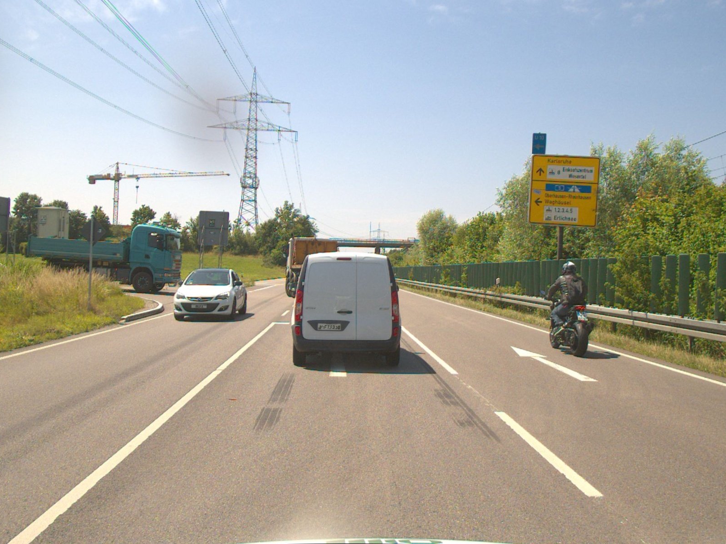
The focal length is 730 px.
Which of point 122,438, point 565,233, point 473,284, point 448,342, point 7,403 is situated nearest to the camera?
point 122,438

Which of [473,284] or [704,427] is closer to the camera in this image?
[704,427]

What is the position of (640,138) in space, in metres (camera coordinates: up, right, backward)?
(4.68, 10.16, -27.09)

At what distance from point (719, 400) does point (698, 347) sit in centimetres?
569

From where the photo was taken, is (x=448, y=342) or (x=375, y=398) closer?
(x=375, y=398)

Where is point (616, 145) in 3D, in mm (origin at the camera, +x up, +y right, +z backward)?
(4790, 10033, -29240)

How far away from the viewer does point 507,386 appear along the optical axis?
9.84 metres

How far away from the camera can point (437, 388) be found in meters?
9.50

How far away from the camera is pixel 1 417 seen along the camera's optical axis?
24.3 feet

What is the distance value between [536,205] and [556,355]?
14752 millimetres

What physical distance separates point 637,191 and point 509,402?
17537 millimetres

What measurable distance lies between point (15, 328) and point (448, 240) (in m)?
56.7

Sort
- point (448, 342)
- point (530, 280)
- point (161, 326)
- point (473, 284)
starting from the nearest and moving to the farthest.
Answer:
point (448, 342)
point (161, 326)
point (530, 280)
point (473, 284)

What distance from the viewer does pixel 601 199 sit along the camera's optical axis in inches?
1137

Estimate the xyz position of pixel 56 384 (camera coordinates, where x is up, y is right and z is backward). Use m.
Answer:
(-1.41, -4.01, -9.50)

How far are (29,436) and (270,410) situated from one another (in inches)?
96.6

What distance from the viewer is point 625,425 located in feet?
24.6

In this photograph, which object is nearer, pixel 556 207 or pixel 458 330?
pixel 458 330

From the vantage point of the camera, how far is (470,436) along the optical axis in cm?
690

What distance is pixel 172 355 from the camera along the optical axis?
42.1 feet

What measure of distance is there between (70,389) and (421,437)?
16.0 feet

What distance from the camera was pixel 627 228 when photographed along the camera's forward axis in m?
24.0

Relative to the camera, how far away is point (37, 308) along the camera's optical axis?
2092cm
